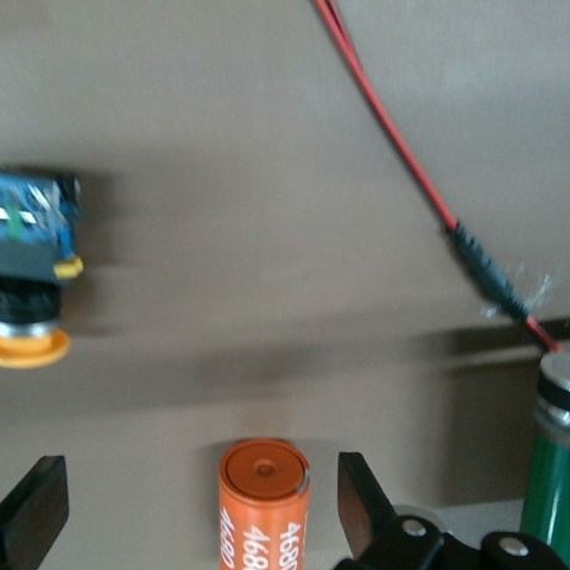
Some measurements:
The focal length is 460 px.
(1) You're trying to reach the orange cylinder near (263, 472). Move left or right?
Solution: right
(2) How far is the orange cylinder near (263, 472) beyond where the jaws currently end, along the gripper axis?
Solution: about 2.3 inches
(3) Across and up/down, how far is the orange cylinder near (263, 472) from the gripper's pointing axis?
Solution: right: 1.0 inches, down: 1.3 inches
